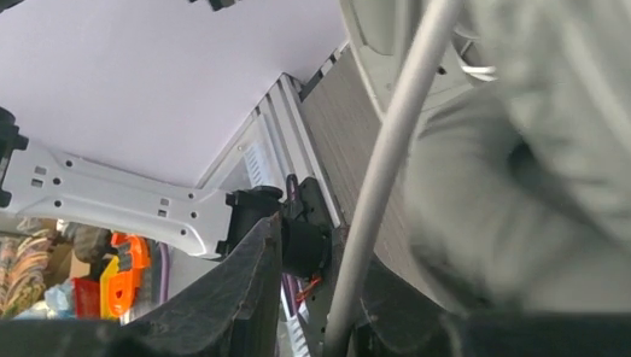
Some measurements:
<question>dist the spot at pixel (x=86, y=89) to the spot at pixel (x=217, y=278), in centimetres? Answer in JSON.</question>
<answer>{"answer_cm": 72}</answer>
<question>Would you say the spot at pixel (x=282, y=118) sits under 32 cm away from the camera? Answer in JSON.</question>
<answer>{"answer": false}</answer>
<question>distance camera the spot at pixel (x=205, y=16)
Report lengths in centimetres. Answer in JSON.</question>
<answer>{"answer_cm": 70}</answer>
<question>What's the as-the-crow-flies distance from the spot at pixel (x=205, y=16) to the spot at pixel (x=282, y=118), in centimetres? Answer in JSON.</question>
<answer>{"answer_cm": 18}</answer>
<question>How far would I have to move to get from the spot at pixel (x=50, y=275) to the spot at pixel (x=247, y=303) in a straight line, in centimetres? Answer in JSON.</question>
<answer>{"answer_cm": 361}</answer>
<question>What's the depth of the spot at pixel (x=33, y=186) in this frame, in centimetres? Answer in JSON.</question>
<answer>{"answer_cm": 45}</answer>
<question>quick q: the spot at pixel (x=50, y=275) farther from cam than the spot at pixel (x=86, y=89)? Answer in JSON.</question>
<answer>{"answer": true}</answer>
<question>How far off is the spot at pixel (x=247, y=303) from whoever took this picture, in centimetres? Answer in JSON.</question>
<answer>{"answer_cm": 9}</answer>
